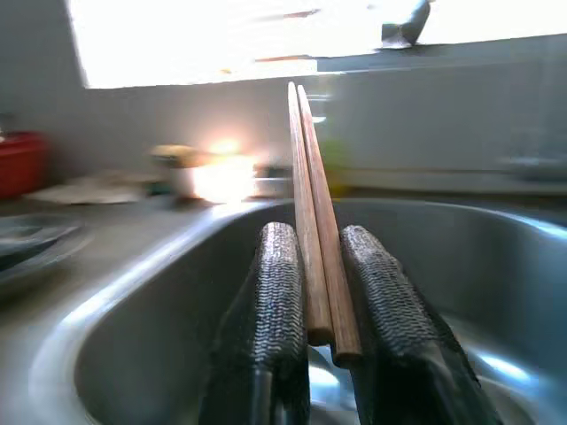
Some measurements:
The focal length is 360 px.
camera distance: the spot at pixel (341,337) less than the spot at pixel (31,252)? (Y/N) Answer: Y
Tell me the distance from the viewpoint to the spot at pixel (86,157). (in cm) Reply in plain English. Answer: It's 80.6 centimeters away.
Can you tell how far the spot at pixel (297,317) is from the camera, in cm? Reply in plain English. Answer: The spot at pixel (297,317) sits about 6.3 centimeters away.
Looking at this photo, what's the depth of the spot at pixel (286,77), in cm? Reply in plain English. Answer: Maybe 59.6 centimeters.
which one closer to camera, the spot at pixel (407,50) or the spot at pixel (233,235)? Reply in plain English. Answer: The spot at pixel (233,235), I think.
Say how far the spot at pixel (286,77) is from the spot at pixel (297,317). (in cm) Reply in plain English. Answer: Best guess: 58.3 centimeters.
